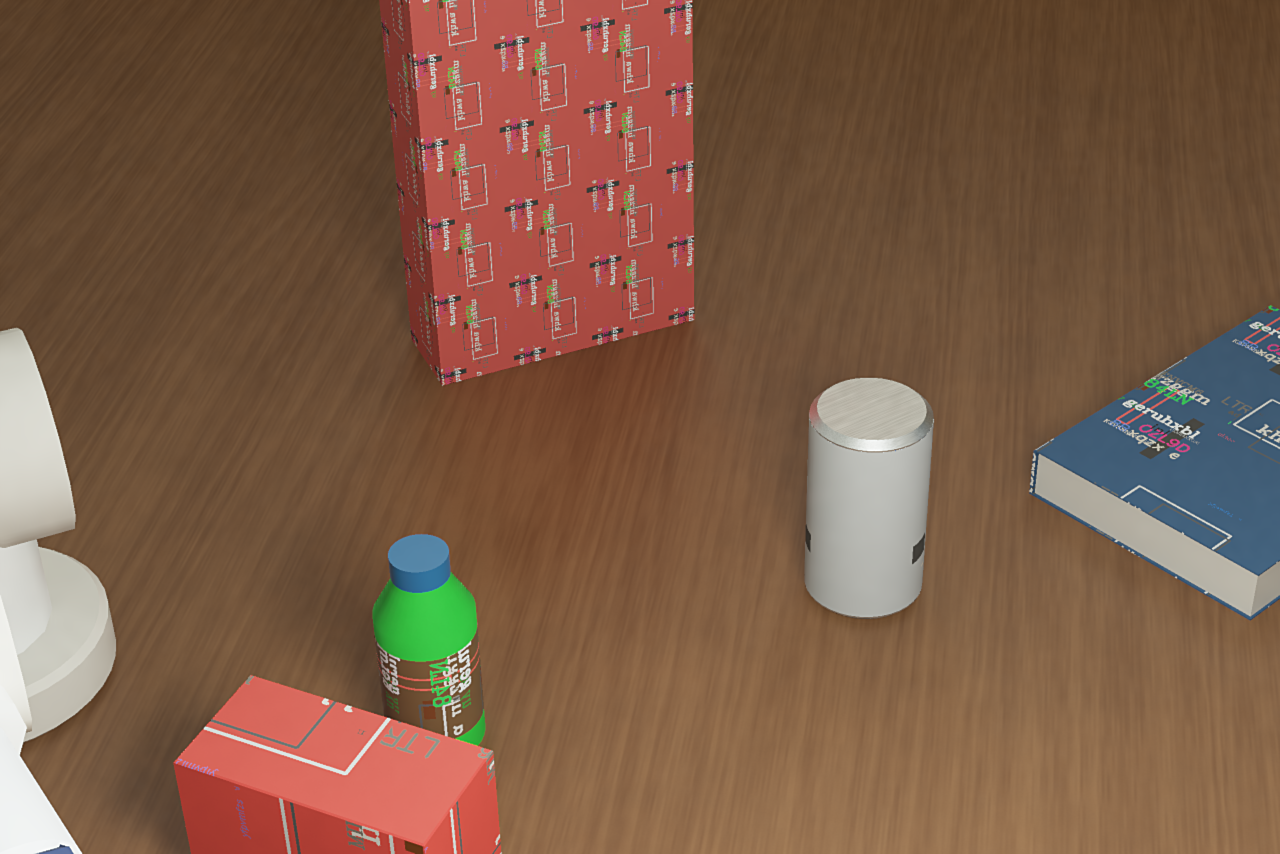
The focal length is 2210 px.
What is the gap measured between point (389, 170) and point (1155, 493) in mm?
662

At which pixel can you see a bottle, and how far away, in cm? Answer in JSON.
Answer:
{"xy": [429, 643], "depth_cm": 108.8}

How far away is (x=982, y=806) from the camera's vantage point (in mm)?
1104

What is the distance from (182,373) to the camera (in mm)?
1434

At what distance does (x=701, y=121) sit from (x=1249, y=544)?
64.0 centimetres

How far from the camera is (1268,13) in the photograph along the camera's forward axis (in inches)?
72.45

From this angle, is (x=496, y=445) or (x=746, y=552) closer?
(x=746, y=552)

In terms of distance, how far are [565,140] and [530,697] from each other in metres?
0.367

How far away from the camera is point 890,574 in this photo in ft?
3.939

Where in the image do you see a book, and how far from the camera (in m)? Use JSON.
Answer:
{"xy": [1186, 468], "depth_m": 1.275}

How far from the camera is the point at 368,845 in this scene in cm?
99.8

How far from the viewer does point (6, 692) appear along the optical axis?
0.823 metres

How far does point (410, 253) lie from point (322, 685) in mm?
332

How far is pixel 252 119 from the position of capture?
172.1 cm

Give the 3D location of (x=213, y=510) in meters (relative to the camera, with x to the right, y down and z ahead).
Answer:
(-0.254, 0.050, 1.314)

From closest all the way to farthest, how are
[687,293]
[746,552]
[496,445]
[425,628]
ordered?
[425,628] < [746,552] < [496,445] < [687,293]

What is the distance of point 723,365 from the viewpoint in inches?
56.26

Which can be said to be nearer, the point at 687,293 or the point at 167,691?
the point at 167,691

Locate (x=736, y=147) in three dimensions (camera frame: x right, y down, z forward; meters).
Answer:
(0.073, -0.211, 1.668)
